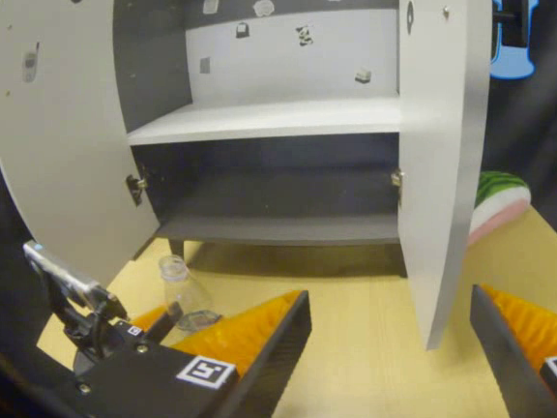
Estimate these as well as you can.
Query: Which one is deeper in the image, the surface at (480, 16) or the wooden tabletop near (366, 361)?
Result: wooden tabletop near (366, 361)
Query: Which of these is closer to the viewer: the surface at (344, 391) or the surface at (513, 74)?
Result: surface at (344, 391)
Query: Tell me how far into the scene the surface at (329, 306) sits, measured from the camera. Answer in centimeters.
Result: 53
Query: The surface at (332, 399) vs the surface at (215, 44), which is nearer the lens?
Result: surface at (332, 399)
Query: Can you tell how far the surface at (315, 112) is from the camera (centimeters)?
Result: 50
